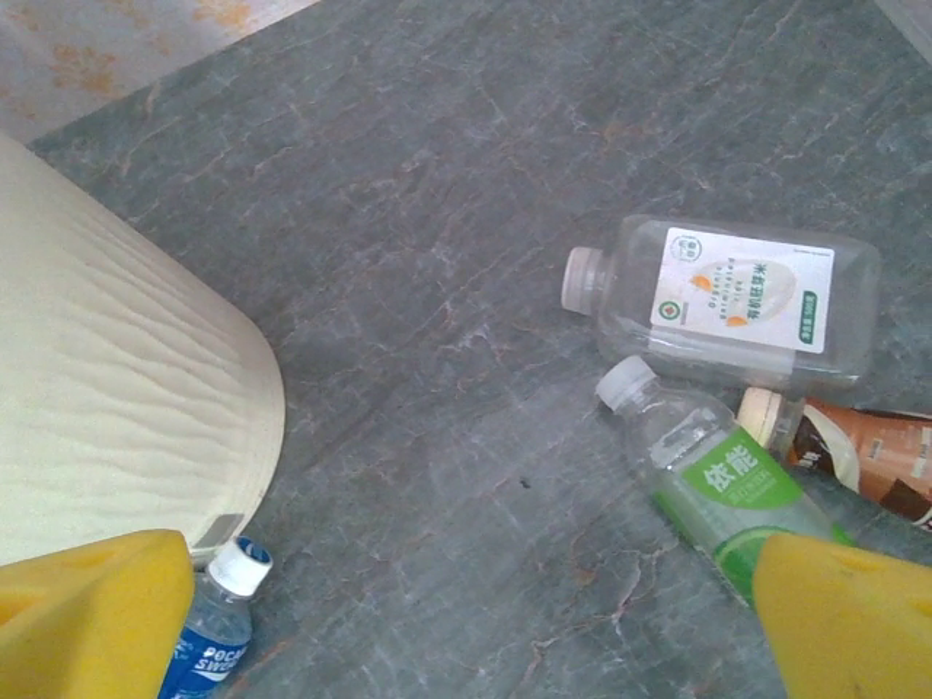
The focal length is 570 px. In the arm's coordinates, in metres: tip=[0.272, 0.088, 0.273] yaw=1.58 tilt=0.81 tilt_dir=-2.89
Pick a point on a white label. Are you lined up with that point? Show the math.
White label: at (749, 290)
Going straight down, the gripper lands at: (582, 543)
Error right in the picture ≈ 0.100 m
Error up in the picture ≈ 0.129 m
Picture right, in the arm's axes = (cos(yaw), sin(yaw)) = (cos(1.58), sin(1.58)) = (-0.009, 1.000)
Picture up, in the arm's axes = (-sin(yaw), cos(yaw)) = (-1.000, -0.009)
Move = error right × picture right + error up × picture up = 0.100 × (-0.009, 1.000) + 0.129 × (-1.000, -0.009) = (-0.130, 0.099) m
New position = tip + move = (0.272, 0.088) + (-0.130, 0.099) = (0.142, 0.187) m
Distance to move = √((-0.130)² + 0.099²) = 0.163 m
Lined up (within 0.02 m)? 0.163 ≥ 0.02, so no
